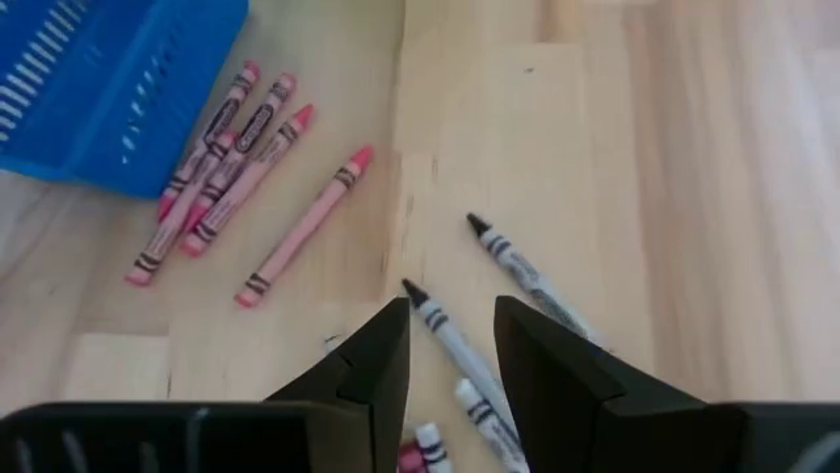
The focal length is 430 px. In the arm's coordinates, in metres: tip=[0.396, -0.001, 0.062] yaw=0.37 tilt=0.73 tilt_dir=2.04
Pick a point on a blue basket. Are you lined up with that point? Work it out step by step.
Blue basket: at (95, 46)
Going straight down, the gripper lands at: (458, 343)
Gap right in the picture ≈ -0.199 m
Gap up in the picture ≈ 0.163 m
Picture right, in the arm's axes = (cos(yaw), sin(yaw)) = (cos(0.37), sin(0.37)) = (0.932, 0.362)
Picture up, in the arm's axes = (-sin(yaw), cos(yaw)) = (-0.362, 0.932)
Move = gap right × picture right + gap up × picture up = -0.199 × (0.932, 0.362) + 0.163 × (-0.362, 0.932) = (-0.244, 0.080) m
Goal = tip + move = (0.396, -0.001) + (-0.244, 0.080) = (0.152, 0.079) m
Length of the move = √((-0.244)² + 0.080²) = 0.257 m
Lined up (within 0.02 m)? 0.257 ≥ 0.02, so no
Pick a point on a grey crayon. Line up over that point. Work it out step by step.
Grey crayon: at (532, 281)
Going straight down, the gripper lands at: (458, 343)
Gap right in the picture ≈ 0.032 m
Gap up in the picture ≈ 0.024 m
Picture right, in the arm's axes = (cos(yaw), sin(yaw)) = (cos(0.37), sin(0.37)) = (0.932, 0.362)
Picture up, in the arm's axes = (-sin(yaw), cos(yaw)) = (-0.362, 0.932)
Move = gap right × picture right + gap up × picture up = 0.032 × (0.932, 0.362) + 0.024 × (-0.362, 0.932) = (0.021, 0.034) m
Goal = tip + move = (0.396, -0.001) + (0.021, 0.034) = (0.417, 0.033) m
Length of the move = √(0.021² + 0.034²) = 0.040 m
Lined up before the move (within 0.02 m)? 0.040 ≥ 0.02, so no
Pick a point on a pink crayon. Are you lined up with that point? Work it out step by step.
Pink crayon: at (257, 284)
Going straight down, the gripper lands at: (458, 343)
Gap right in the picture ≈ -0.084 m
Gap up in the picture ≈ 0.024 m
Picture right, in the arm's axes = (cos(yaw), sin(yaw)) = (cos(0.37), sin(0.37)) = (0.932, 0.362)
Picture up, in the arm's axes = (-sin(yaw), cos(yaw)) = (-0.362, 0.932)
Move = gap right × picture right + gap up × picture up = -0.084 × (0.932, 0.362) + 0.024 × (-0.362, 0.932) = (-0.087, -0.008) m
Goal = tip + move = (0.396, -0.001) + (-0.087, -0.008) = (0.309, -0.009) m
Length of the move = √((-0.087)² + (-0.008)²) = 0.087 m
Lined up (within 0.02 m)? 0.087 ≥ 0.02, so no
